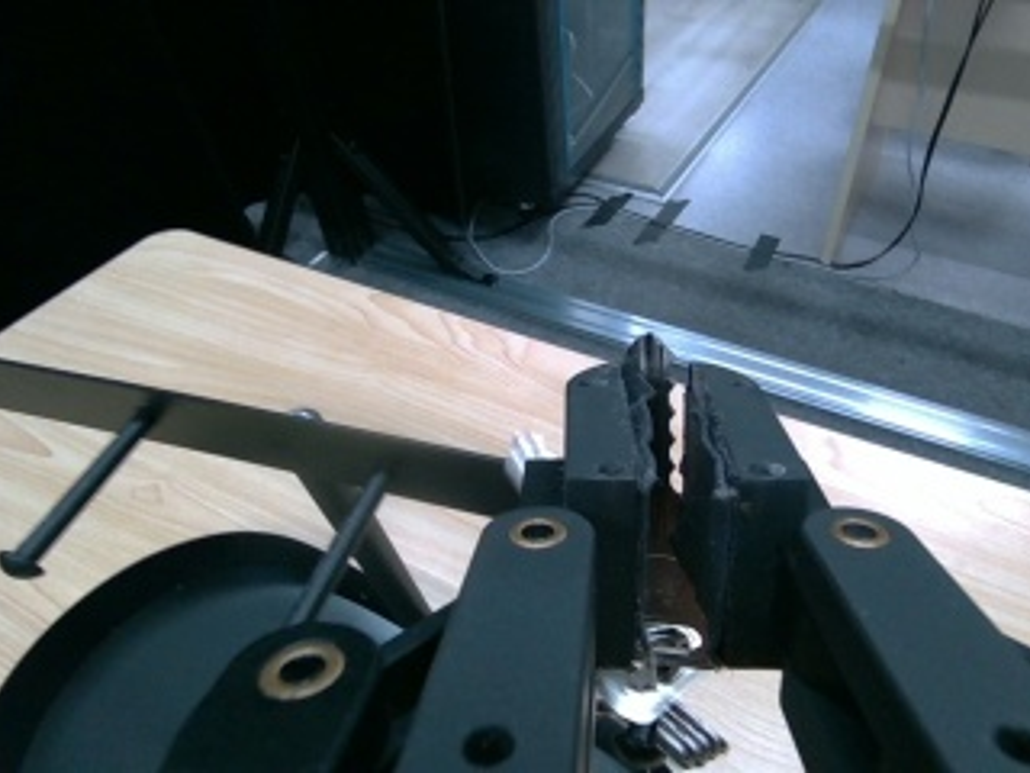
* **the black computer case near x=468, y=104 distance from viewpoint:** 1.526 m.
